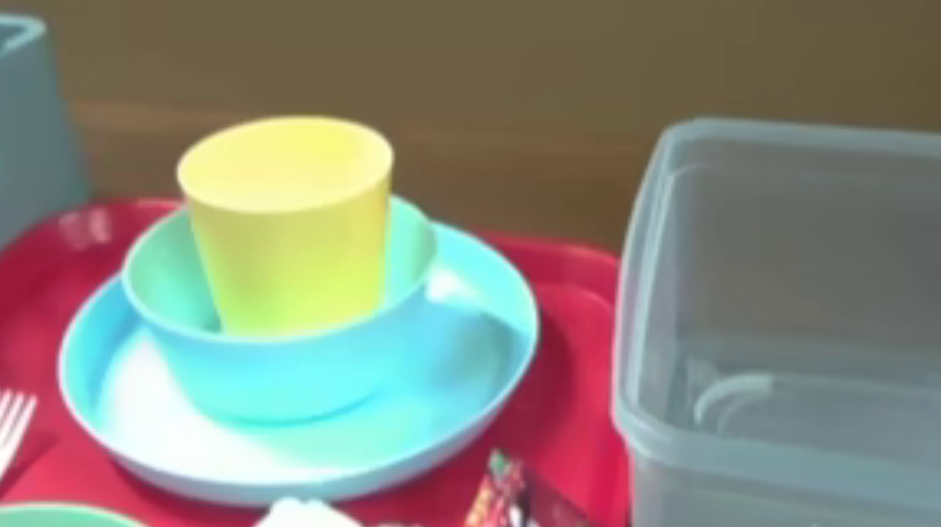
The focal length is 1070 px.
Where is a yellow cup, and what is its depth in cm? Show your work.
Pixel: (291, 215)
Opposite edges: (192, 225), (389, 225)
Span in pixels = 389 - 192 = 197 px
True span ≈ 6.8 cm
Distance from the camera = focal length * true span / span in pixels = 1070 * 6.8 / 197 = 36.9 cm
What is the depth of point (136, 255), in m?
0.406
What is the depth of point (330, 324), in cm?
37.8
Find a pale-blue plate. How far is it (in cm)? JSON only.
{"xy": [455, 410], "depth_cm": 39.1}
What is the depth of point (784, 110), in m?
0.605
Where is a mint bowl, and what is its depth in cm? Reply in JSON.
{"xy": [258, 363], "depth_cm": 36.6}
